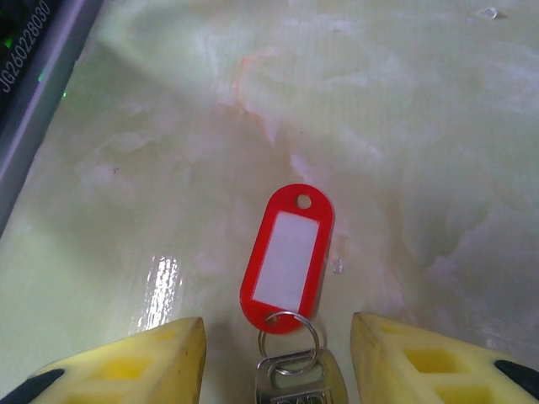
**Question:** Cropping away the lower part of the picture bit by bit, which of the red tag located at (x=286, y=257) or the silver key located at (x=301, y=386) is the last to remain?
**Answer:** the red tag

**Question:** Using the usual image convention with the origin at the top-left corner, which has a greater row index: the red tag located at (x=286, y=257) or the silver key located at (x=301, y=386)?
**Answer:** the silver key

